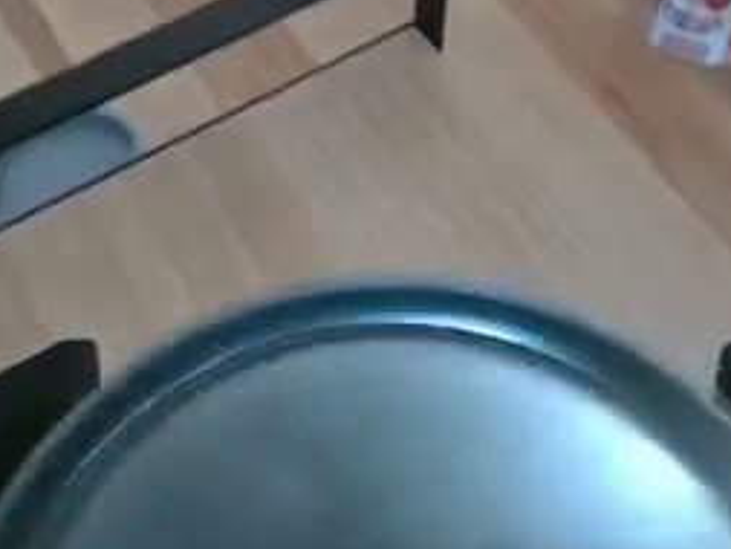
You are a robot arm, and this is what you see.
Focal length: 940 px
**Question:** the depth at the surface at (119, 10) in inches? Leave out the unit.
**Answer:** 16.6

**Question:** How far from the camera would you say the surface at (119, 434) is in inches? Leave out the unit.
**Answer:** 2.9

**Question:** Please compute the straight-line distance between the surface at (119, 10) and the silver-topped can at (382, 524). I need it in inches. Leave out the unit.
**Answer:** 15.5

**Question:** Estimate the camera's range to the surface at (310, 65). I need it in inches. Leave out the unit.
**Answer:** 16.0

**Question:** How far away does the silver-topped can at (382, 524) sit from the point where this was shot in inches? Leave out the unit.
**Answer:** 2.9

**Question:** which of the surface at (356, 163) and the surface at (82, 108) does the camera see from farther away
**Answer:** surface at (356, 163)

